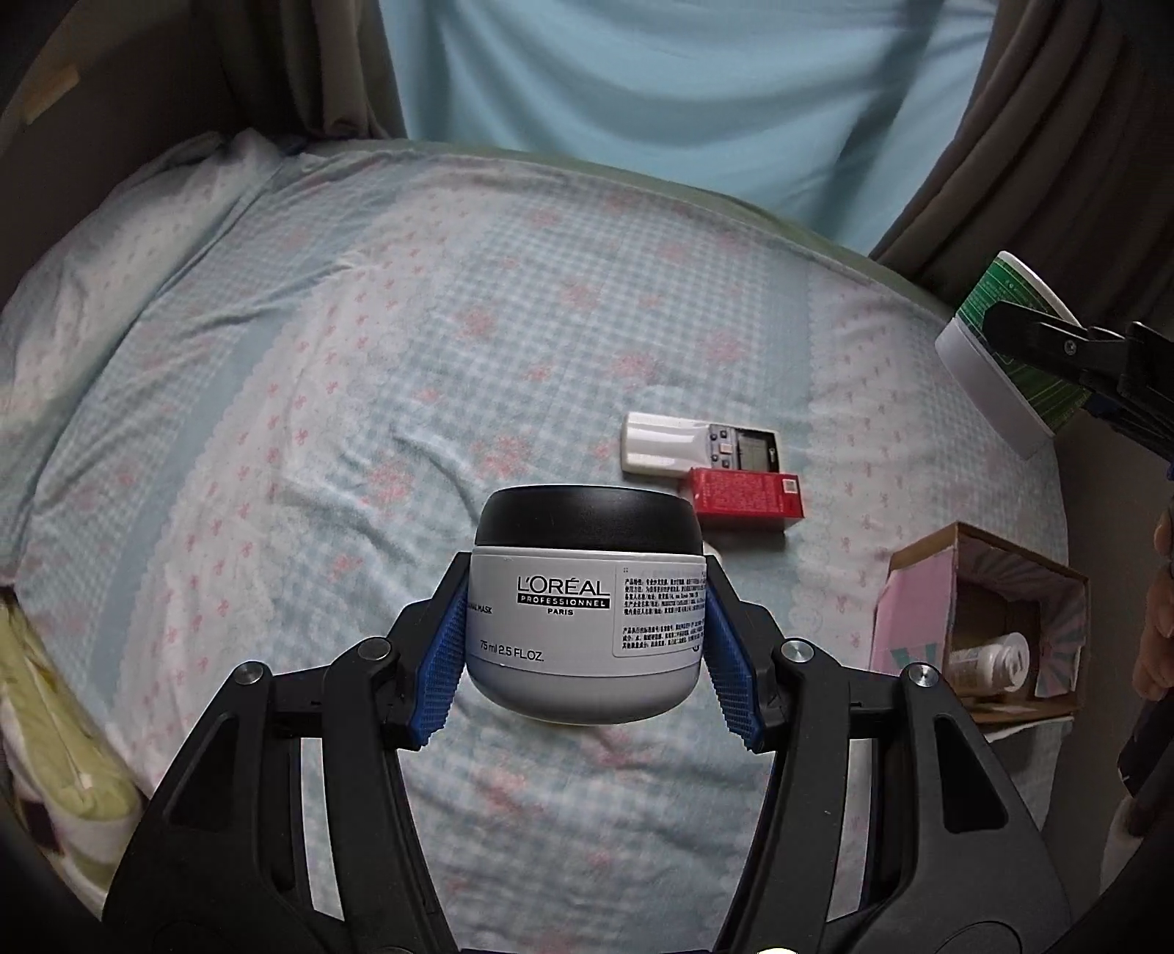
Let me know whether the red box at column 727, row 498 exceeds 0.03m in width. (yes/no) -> yes
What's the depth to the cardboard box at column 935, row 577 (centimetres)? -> roughly 28.9cm
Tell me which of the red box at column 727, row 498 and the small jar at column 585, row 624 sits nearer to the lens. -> the small jar
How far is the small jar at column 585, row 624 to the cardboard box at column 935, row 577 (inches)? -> roughly 14.7in
